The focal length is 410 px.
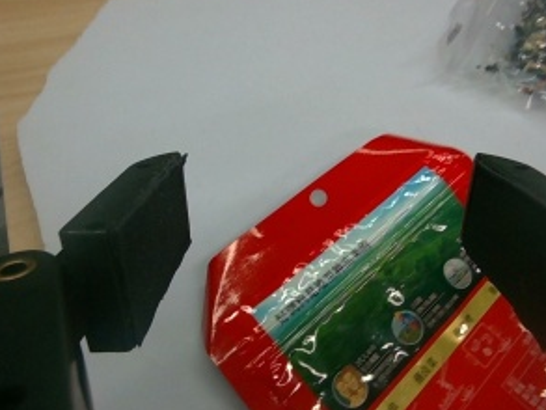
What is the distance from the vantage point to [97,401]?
15.4 centimetres

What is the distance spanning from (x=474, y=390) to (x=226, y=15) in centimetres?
26.9

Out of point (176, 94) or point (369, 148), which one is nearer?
point (369, 148)

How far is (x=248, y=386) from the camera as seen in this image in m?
0.152

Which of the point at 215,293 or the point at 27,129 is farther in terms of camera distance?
the point at 27,129

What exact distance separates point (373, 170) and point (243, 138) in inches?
2.91

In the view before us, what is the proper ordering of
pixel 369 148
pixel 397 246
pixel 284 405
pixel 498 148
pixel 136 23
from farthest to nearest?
pixel 136 23 > pixel 498 148 > pixel 369 148 > pixel 397 246 > pixel 284 405

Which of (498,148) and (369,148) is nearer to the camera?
(369,148)

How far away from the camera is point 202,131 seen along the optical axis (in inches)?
8.90

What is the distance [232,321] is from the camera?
16.1 cm

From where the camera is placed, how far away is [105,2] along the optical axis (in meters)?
0.300

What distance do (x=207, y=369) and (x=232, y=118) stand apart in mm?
135

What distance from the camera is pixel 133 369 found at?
6.29 inches

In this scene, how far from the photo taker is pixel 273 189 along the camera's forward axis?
208 mm

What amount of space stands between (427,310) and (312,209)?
0.067m

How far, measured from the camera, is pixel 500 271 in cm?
8.9

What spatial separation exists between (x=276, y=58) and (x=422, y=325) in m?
0.185

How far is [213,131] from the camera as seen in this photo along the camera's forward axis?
22.6 cm

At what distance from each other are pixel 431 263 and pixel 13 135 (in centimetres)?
22.8

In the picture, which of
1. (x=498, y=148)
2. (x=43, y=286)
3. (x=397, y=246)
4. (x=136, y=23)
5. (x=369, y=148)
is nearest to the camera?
(x=43, y=286)

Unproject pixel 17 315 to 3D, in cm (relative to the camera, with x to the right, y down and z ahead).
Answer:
(-3.8, 1.7, 6.3)

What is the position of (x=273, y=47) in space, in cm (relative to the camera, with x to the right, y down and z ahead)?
(0.0, -10.5, 26.9)

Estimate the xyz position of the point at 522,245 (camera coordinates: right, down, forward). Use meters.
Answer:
(0.053, 0.009, 0.082)
